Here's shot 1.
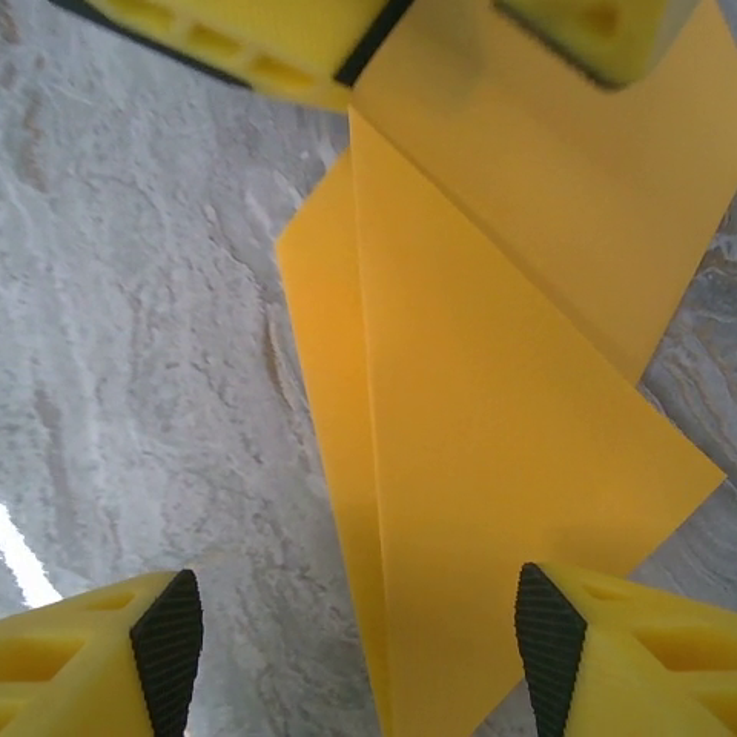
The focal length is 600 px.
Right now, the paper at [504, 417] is 5.7 cm from the gripper tips.
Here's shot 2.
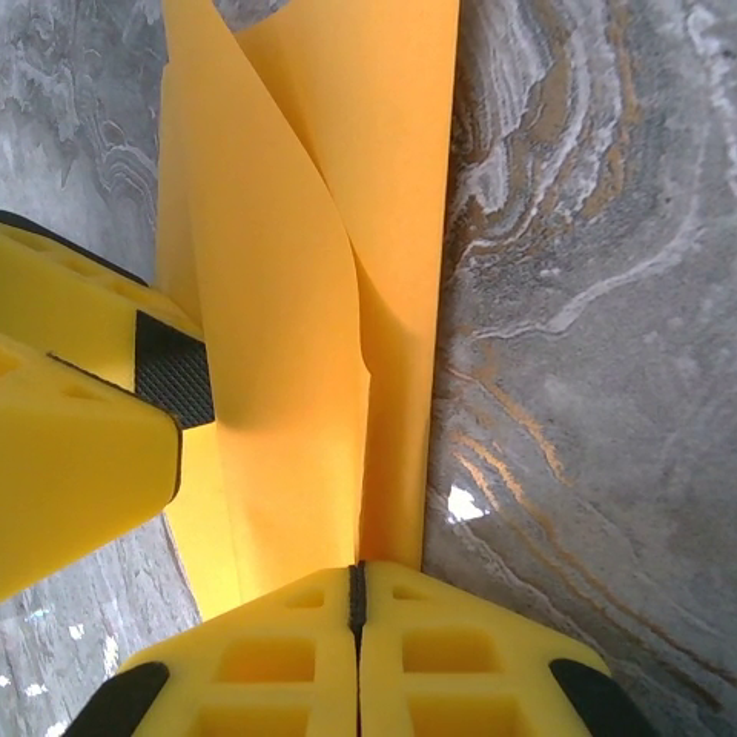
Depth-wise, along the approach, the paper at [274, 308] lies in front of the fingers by 3.4 cm.
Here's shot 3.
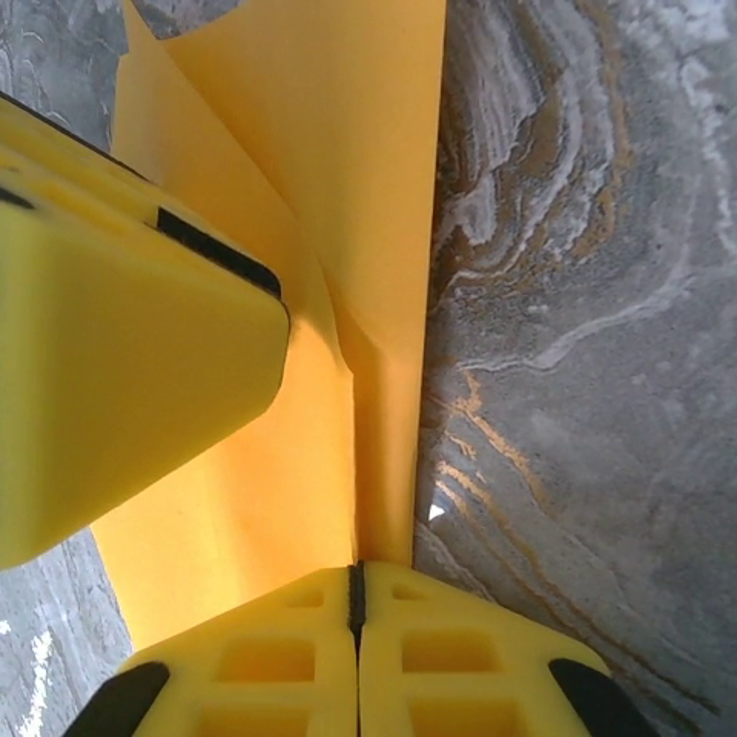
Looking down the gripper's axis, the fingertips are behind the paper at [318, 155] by 3.0 cm.
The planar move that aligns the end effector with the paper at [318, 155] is 0.6 cm to the left and 6.2 cm up.
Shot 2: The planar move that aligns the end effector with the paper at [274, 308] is 1.5 cm to the left and 3.5 cm up.
